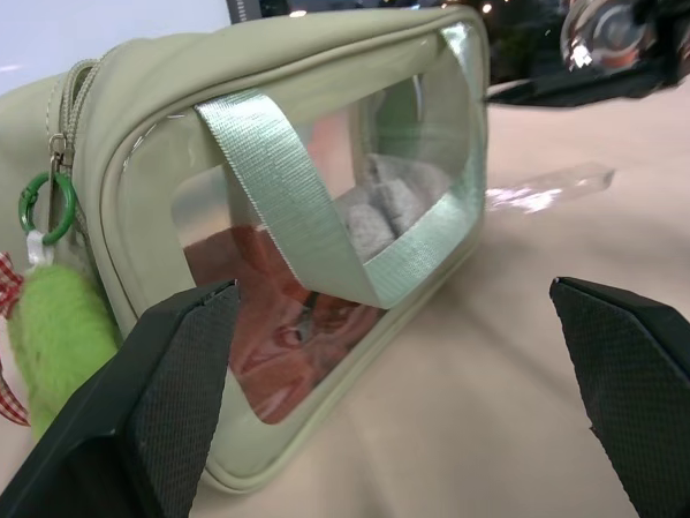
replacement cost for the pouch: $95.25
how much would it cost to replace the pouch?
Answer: replacing the pouch would cost $95.25.
The green plush keychain seen at (57, 328) from the spot at pixel (658, 460), distance? Write numbers in words.
Answer: One hundred forty millimetres.
Of the spot at pixel (341, 492) and the spot at pixel (530, 248), which lies nearer to the camera?
Answer: The spot at pixel (341, 492).
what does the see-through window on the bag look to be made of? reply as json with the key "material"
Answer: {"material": "clear plastic"}
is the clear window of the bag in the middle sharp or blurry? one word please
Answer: sharp
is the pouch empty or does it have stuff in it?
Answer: has stuff in it
Which sits in front relative to the camera, the spot at pixel (658, 460) or the spot at pixel (388, 165)?
Answer: The spot at pixel (658, 460).
What's the camera's distance to the green plush keychain seen at (57, 328)? Write numbers in words.
Answer: One hundred twenty-five millimetres.
